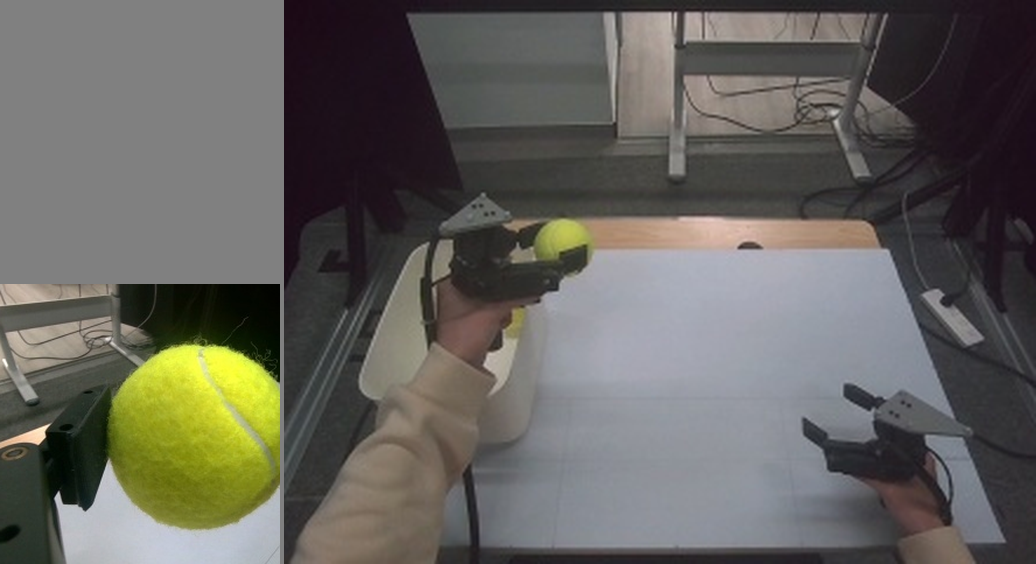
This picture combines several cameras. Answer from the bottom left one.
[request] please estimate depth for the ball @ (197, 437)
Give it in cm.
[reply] 7.6
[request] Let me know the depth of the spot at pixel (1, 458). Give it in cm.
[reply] 7.7
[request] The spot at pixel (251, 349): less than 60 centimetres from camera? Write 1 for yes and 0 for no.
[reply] 0
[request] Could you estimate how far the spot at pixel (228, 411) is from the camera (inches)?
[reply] 2.9
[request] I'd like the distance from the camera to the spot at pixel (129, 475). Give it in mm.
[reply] 93
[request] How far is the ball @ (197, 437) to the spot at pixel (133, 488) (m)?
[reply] 0.033
